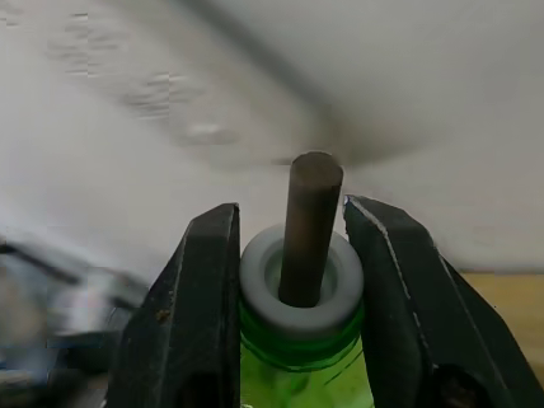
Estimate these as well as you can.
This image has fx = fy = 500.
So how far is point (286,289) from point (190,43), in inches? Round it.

The distance of point (286,289) from point (190,43) is about 6 inches.

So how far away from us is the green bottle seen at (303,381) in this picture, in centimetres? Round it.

From the viewpoint of this photo, the green bottle seen at (303,381) is 9 centimetres away.

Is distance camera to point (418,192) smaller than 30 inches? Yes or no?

yes

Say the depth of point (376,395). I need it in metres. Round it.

In this image, the depth of point (376,395) is roughly 0.08 metres.

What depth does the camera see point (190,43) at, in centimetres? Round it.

From the lens, point (190,43) is about 21 centimetres away.

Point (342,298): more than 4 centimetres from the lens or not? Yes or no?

yes

